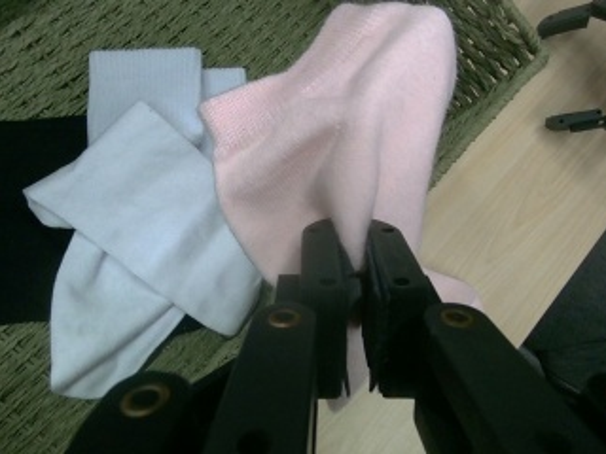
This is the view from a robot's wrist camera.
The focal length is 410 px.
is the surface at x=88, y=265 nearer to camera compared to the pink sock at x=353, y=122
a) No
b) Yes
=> a)
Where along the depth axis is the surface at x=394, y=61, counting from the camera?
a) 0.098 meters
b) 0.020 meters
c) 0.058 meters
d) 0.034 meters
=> a)
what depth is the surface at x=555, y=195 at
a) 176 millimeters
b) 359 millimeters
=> b)
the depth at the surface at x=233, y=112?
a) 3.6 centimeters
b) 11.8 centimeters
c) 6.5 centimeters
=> b)
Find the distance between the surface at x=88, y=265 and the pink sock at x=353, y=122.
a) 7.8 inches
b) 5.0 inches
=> a)
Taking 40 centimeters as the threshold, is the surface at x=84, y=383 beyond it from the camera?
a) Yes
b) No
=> b)
